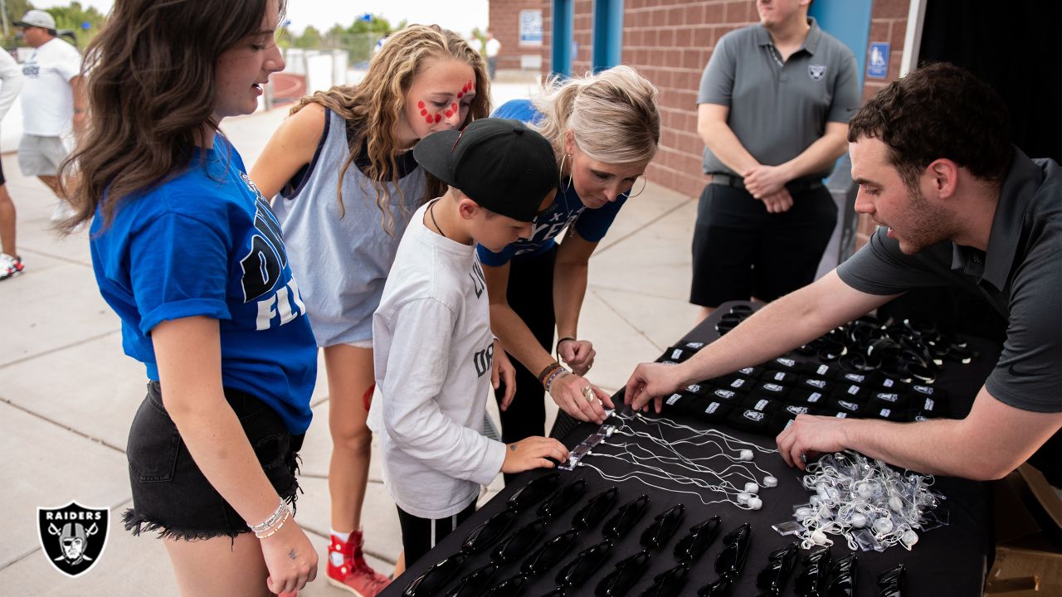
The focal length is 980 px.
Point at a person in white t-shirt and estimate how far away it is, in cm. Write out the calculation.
Pixel: (455, 328)
Opposite edges: (410, 564), (486, 118)
Size in pixels = sqrt((486 - 410)**2 + (564 - 118)**2) = 452 px
Physical size ~ 83.8 cm
Depth = focal length * physical size / size in pixels = 980 * 83.8 / 452 = 181.7 cm
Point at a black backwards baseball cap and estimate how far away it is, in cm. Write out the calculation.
Pixel: (493, 165)
Opposite edges: (417, 143), (556, 182)
Size in pixels = sqrt((556 - 417)**2 + (182 - 143)**2) = 144 px
Physical size ~ 25.3 cm
Depth = focal length * physical size / size in pixels = 980 * 25.3 / 144 = 172.2 cm
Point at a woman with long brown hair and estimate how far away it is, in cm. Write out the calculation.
Pixel: (361, 229)
Opposite edges: (332, 581), (395, 33)
Size in pixels = sqrt((395 - 332)**2 + (581 - 33)**2) = 552 px
Physical size ~ 126.1 cm
Depth = focal length * physical size / size in pixels = 980 * 126.1 / 552 = 223.9 cm
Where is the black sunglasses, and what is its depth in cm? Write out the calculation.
Pixel: (728, 562)
Opposite edges: (712, 596), (747, 522)
Size in pixels = sqrt((747 - 712)**2 + (596 - 522)**2) = 82 px
Physical size ~ 13.6 cm
Depth = focal length * physical size / size in pixels = 980 * 13.6 / 82 = 162.5 cm
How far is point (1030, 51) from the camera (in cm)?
306.5
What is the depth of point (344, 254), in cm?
226.3
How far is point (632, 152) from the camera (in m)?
2.065
